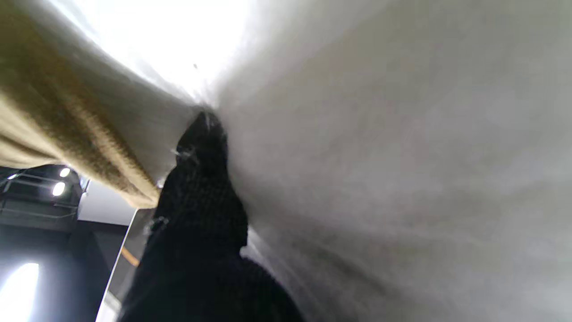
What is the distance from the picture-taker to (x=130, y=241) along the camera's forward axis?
0.93 meters
